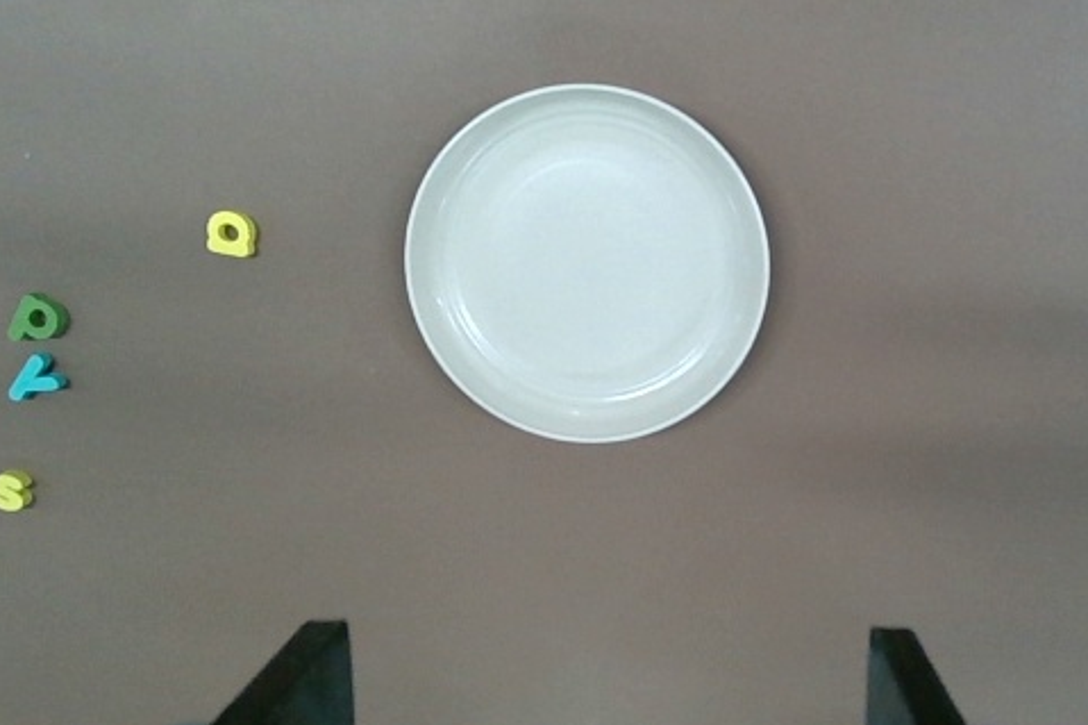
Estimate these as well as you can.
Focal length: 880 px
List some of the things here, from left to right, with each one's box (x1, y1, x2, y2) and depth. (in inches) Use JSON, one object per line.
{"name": "blue letter", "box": [9, 352, 68, 402], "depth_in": 20.7}
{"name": "yellow letter", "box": [207, 211, 257, 259], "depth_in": 19.9}
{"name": "white plate", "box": [404, 84, 770, 441], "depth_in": 19.6}

